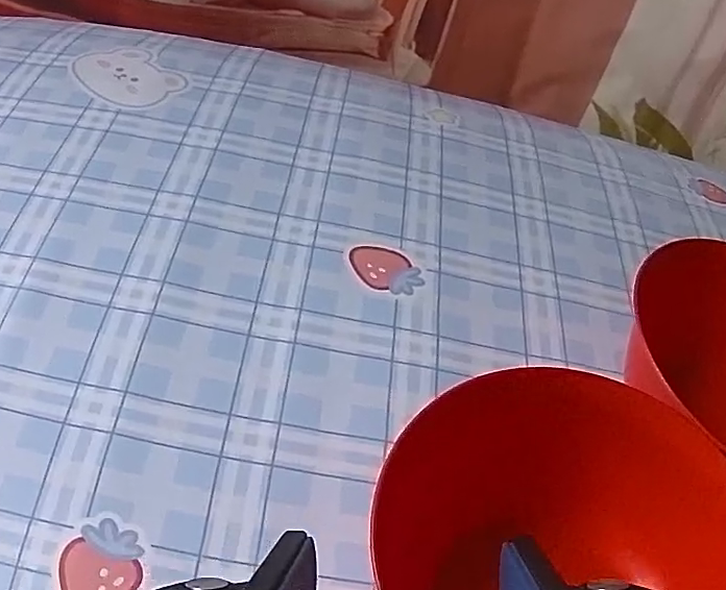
**Compute the depth of the spot at pixel (705,139) in camera coordinates. [cm]**
about 49.3 centimeters

**how much behind the spot at pixel (558,558) is the spot at pixel (351,176)
[cm]**
about 10.9 centimeters

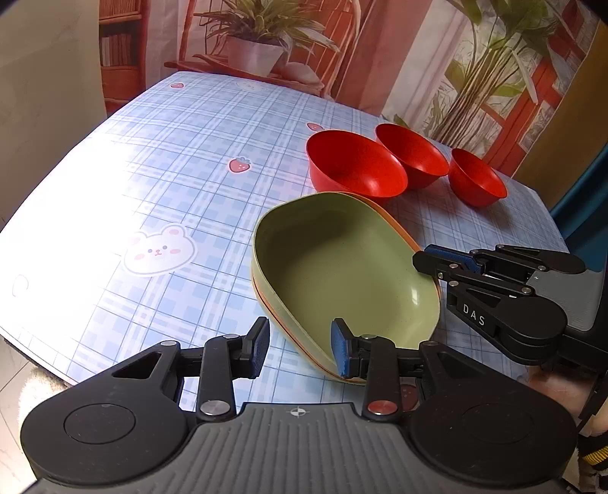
**Compute the depth of the spot at pixel (357,343) in camera coordinates. [cm]**
about 10.4 centimeters

**how much behind the spot at pixel (515,307) is the spot at pixel (201,289)
[cm]**
about 8.9 centimeters

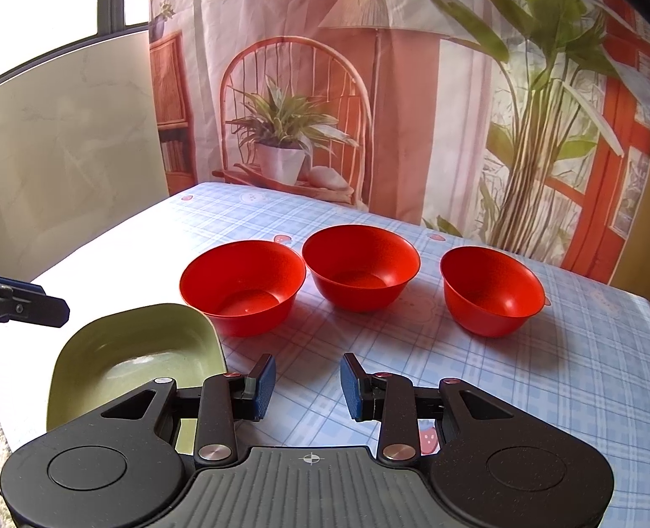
**Compute the depth of the spot at pixel (153,159) in camera coordinates. [cm]**
about 99.1 centimeters

**how much behind the spot at pixel (308,345) is the spot at pixel (459,114)
[cm]**
about 16.8 centimeters

